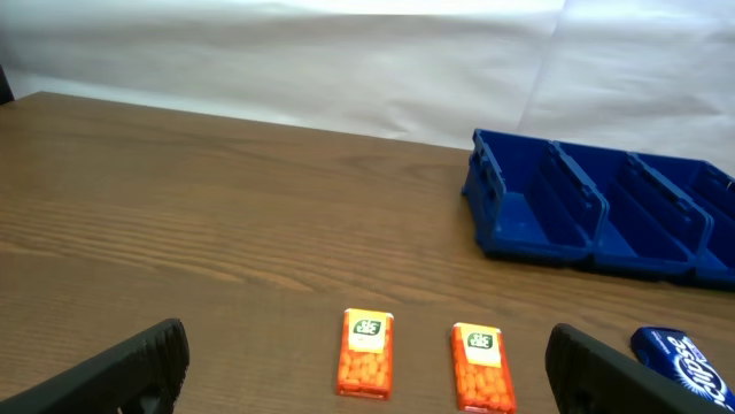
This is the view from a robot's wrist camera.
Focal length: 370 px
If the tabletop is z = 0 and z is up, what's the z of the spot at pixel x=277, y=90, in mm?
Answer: Its height is 55mm.
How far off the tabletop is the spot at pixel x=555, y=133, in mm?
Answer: It's 50mm up.
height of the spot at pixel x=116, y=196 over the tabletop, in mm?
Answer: Its height is 0mm.
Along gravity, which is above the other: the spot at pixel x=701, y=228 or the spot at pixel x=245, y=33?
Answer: The spot at pixel x=245, y=33 is higher.
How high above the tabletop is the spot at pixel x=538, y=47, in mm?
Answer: Its height is 168mm.
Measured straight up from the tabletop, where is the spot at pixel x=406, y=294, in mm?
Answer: Its height is 0mm.
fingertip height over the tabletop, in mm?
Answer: The drop is 159mm.
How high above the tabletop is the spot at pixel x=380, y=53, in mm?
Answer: Its height is 131mm.
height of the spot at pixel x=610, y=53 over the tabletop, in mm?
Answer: Its height is 173mm.
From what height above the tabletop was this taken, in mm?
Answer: The camera is at 243mm.
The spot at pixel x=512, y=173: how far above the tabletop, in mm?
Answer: Its height is 31mm.
